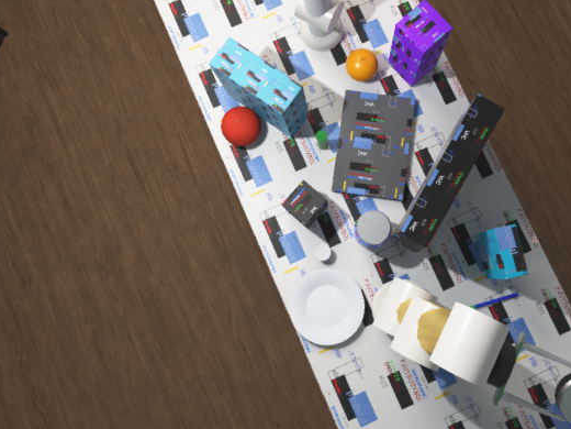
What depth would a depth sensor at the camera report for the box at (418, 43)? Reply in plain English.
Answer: 1.1m, roughly.
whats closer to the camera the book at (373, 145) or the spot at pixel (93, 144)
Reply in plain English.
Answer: Looks like the book at (373, 145).
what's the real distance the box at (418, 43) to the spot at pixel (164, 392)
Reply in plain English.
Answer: They're about 1.6m apart.
